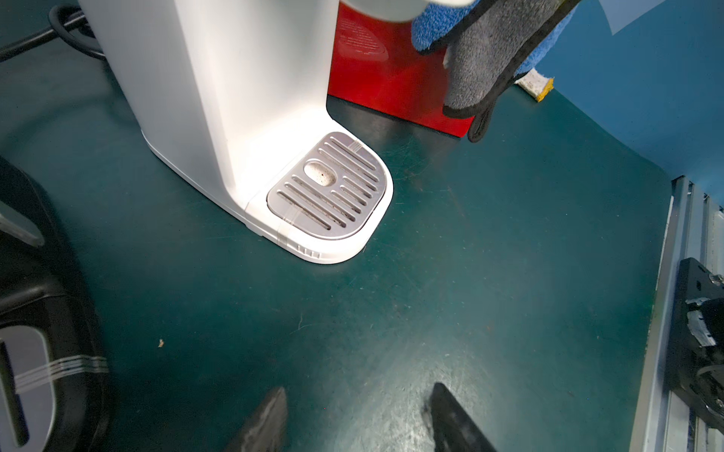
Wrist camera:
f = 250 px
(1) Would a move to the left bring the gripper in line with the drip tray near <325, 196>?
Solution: yes
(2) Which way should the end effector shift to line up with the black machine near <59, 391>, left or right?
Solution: left
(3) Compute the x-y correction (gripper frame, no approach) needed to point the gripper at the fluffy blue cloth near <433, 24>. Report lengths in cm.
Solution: right 5.6, up 13.2
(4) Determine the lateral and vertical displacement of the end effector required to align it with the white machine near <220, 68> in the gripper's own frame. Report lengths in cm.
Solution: left 6.1, up 9.8
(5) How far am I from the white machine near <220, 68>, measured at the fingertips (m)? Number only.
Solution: 0.133
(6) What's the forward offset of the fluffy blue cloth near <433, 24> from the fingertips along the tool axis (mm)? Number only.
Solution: 169
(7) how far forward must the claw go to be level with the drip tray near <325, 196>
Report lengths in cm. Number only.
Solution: 11.7
